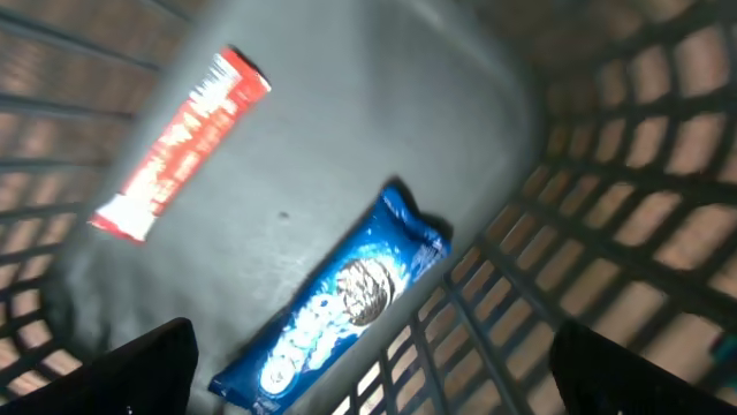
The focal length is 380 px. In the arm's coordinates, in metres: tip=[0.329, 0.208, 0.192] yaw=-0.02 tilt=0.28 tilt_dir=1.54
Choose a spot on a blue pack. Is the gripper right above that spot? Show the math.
Blue pack: at (395, 247)
Going straight down, the gripper lands at: (370, 215)
Error right in the image ≈ 0.016 m
Error up in the image ≈ -0.020 m
Image right, in the arm's axes = (cos(yaw), sin(yaw)) = (cos(-0.02), sin(-0.02)) = (1.000, -0.020)
Image up, in the arm's axes = (-sin(yaw), cos(yaw)) = (0.020, 1.000)
Move = error right × image right + error up × image up = 0.016 × (1.000, -0.020) + (-0.020) × (0.020, 1.000) = (0.016, -0.020) m
Target = tip + move = (0.329, 0.208) + (0.016, -0.020) = (0.345, 0.188) m
Distance to move = √(0.016² + (-0.020)²) = 0.026 m
Lined up (within 0.02 m)? 0.026 ≥ 0.02, so no
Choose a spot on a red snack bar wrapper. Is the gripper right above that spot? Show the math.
Red snack bar wrapper: at (234, 85)
Going straight down, the gripper lands at: (370, 215)
Error right in the image ≈ -0.091 m
Error up in the image ≈ 0.086 m
Image right, in the arm's axes = (cos(yaw), sin(yaw)) = (cos(-0.02), sin(-0.02)) = (1.000, -0.020)
Image up, in the arm's axes = (-sin(yaw), cos(yaw)) = (0.020, 1.000)
Move = error right × image right + error up × image up = -0.091 × (1.000, -0.020) + 0.086 × (0.020, 1.000) = (-0.089, 0.088) m
Target = tip + move = (0.329, 0.208) + (-0.089, 0.088) = (0.240, 0.296) m
Distance to move = √((-0.089)² + 0.088²) = 0.125 m
Lined up (within 0.02 m)? 0.125 ≥ 0.02, so no
